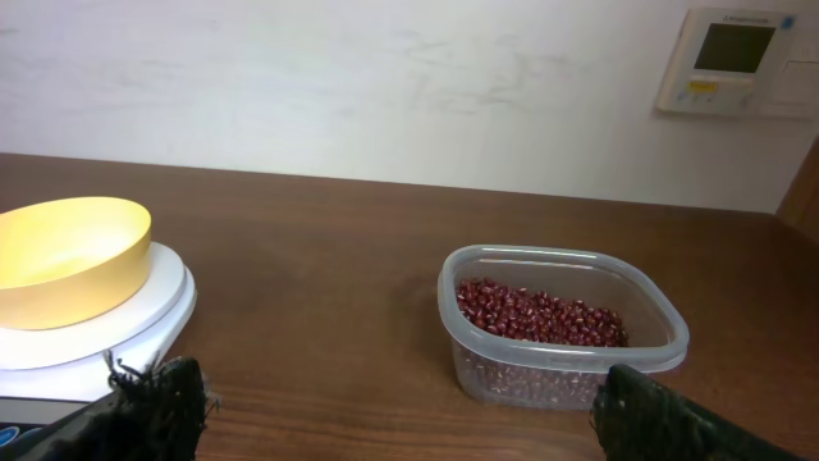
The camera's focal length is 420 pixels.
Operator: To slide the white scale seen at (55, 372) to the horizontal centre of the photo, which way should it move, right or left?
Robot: right
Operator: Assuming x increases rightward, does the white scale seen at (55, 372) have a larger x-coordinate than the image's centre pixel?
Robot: no
